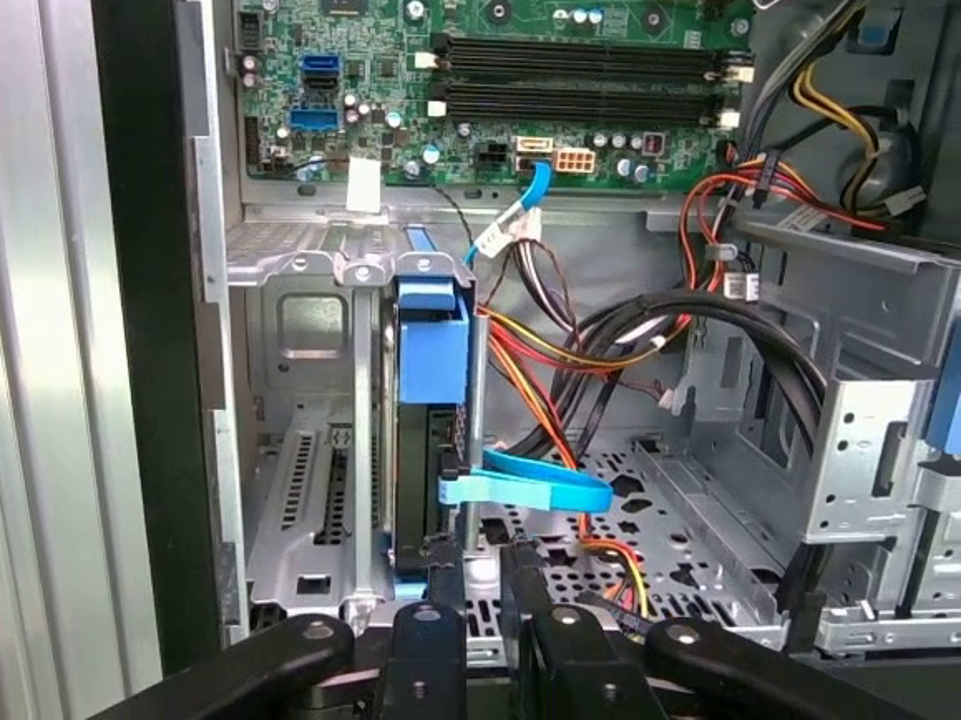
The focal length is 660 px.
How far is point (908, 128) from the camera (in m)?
0.352
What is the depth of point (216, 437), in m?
0.196
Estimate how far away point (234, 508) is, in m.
0.204
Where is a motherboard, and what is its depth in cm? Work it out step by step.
Location: (460, 55)
Edges: (238, 58), (749, 58)
Size in the image = 749 - 238 = 511 px
Physical size ≈ 24.4 cm
Depth = focal length · physical size / size in the image = 660 · 24.4 / 511 = 31.5 cm
